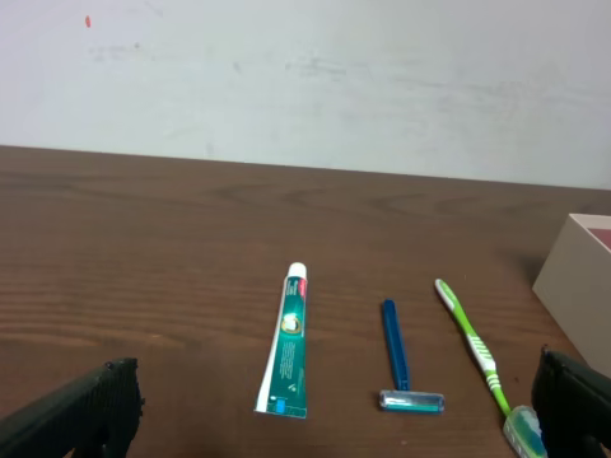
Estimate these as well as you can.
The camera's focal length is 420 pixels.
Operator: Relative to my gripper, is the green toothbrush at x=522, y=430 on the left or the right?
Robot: Confirmed: right.
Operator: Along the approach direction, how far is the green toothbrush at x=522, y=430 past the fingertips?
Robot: Approx. 4.3 in.
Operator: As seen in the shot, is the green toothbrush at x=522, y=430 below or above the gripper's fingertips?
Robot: The green toothbrush at x=522, y=430 appears below the gripper's fingertips in the shot.
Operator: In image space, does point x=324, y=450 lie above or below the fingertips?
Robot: Point x=324, y=450 appears below the fingertips in the shot.
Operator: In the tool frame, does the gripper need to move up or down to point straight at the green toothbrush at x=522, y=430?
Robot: The gripper should go down.
